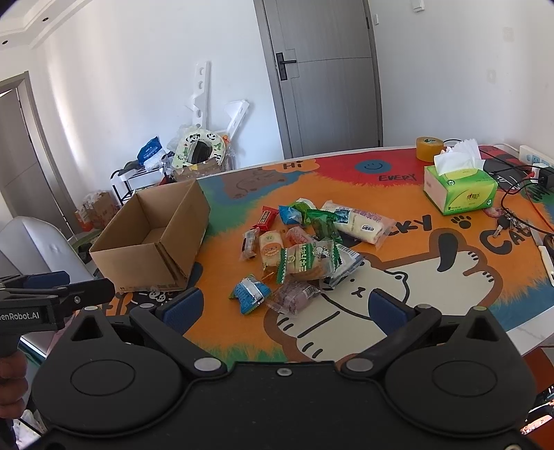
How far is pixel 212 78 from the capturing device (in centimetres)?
170.9

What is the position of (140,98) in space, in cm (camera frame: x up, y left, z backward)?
(110.4, 122.5, -174.1)

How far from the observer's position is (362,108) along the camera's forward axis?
1.876 m

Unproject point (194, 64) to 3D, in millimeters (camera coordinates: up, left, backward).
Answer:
(1278, 704, -1629)

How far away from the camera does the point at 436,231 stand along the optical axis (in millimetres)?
378

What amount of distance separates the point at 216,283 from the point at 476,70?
110.8 cm

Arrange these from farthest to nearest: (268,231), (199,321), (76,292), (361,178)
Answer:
(361,178), (268,231), (199,321), (76,292)

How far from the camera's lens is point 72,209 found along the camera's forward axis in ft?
7.134

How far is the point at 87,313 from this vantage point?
67 millimetres

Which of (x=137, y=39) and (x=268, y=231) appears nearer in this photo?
(x=268, y=231)

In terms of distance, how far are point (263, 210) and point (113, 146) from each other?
2.297m

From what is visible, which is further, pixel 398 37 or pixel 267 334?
pixel 398 37

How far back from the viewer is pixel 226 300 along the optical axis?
344 millimetres

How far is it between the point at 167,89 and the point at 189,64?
28.0cm

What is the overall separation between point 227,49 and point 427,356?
212.0 cm

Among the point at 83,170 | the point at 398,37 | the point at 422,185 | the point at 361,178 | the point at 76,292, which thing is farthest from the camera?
the point at 83,170

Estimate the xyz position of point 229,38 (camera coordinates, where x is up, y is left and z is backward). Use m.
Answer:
(1.431, 0.421, -1.532)

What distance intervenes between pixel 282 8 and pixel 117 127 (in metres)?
1.737

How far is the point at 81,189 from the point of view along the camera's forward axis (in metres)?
2.186

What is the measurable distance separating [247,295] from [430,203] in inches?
14.90

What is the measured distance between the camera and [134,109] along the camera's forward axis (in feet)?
5.893

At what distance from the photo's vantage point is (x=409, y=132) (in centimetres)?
145.1

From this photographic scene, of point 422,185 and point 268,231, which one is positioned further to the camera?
point 422,185
